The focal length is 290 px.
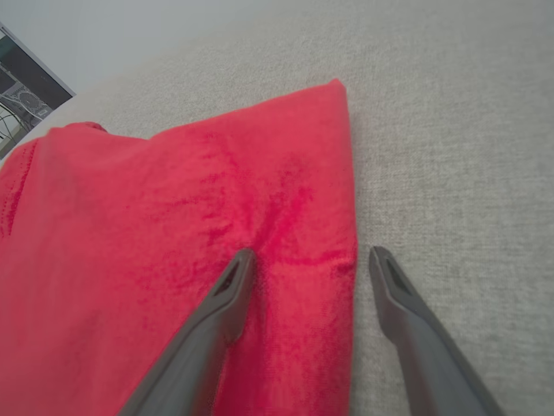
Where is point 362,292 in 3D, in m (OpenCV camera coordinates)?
(0.026, 0.026, 0.086)

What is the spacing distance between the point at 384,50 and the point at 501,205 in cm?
11.9

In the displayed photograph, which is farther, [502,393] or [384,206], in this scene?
[384,206]

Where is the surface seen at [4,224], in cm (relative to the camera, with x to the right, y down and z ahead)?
(-14.5, 0.9, 16.2)

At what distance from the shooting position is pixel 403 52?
0.489 ft

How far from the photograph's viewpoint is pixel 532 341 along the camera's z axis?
0.063 metres

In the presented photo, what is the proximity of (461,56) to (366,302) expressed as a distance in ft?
0.413

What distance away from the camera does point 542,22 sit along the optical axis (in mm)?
117

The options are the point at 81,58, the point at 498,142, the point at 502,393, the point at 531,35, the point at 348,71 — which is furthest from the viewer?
the point at 81,58

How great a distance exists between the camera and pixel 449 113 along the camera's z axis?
0.356 feet

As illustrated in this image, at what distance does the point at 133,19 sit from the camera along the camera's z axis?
2.247 ft

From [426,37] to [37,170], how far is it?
0.770 feet

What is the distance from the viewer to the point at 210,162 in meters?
0.121

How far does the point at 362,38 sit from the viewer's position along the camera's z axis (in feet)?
0.580

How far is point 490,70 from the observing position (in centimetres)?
11.2

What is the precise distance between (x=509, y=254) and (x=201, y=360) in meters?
0.086

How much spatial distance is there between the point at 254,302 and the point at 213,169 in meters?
0.057

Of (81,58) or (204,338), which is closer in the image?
(204,338)

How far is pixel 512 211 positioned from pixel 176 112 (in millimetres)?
217

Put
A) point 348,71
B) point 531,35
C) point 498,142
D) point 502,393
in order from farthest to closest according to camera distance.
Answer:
point 348,71
point 531,35
point 498,142
point 502,393

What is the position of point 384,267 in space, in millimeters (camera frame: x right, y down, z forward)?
(31, 17, 80)

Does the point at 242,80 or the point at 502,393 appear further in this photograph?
the point at 242,80

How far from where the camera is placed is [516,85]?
102 mm
